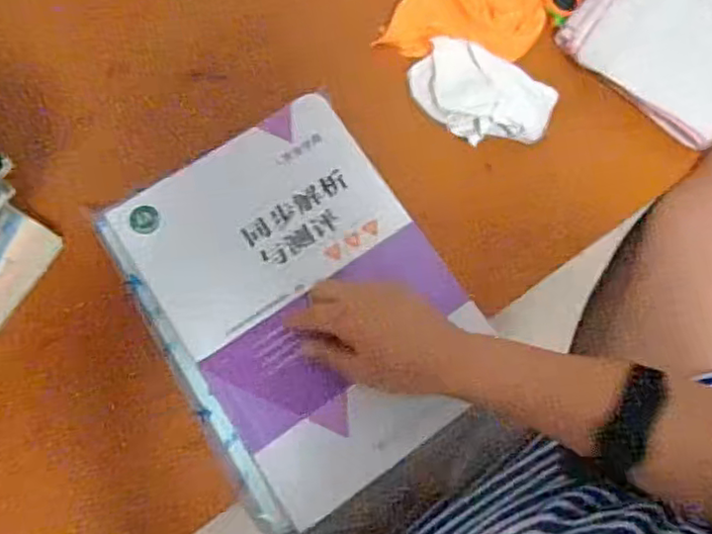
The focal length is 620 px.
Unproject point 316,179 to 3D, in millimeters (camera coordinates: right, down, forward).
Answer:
(-33, -76, 526)

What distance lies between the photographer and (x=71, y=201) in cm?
54.6

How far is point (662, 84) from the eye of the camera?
1.850 ft

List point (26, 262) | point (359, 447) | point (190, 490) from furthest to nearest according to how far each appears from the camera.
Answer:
point (190, 490) > point (26, 262) > point (359, 447)

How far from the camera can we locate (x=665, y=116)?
0.569m

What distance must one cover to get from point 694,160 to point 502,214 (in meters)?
0.186

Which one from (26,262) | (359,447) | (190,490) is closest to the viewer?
(359,447)

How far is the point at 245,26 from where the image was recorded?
1.956 ft

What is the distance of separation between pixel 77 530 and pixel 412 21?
1.815 ft

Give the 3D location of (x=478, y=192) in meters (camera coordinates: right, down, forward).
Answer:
(0.117, -0.072, 0.582)

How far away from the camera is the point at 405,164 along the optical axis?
1.931 feet

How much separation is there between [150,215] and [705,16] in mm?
527

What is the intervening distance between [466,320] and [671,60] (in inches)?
12.47

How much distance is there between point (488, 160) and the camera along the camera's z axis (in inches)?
22.82

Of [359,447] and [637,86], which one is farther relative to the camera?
[637,86]

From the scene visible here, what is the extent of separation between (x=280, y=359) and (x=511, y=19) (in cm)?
39.2

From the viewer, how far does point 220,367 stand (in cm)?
49.2

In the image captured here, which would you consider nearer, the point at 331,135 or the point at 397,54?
the point at 331,135

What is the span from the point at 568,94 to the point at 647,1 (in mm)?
115

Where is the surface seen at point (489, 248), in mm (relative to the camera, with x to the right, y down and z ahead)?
(127, -18, 583)

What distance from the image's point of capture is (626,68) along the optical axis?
1.863ft

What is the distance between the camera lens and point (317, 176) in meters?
0.526

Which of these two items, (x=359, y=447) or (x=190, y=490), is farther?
(x=190, y=490)
